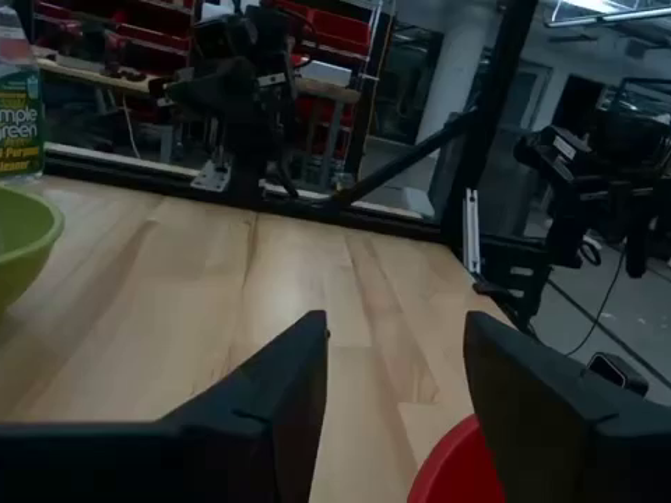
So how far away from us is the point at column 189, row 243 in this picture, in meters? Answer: 0.580m or so.
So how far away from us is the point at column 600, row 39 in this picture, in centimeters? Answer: It's about 429.8cm away.
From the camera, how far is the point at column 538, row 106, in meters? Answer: It's 4.580m away.
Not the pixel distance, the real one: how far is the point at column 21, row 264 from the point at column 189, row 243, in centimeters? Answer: Roughly 26.1cm in a straight line.
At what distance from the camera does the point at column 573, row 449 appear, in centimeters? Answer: Close to 6.1cm.
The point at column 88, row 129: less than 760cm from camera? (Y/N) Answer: Y
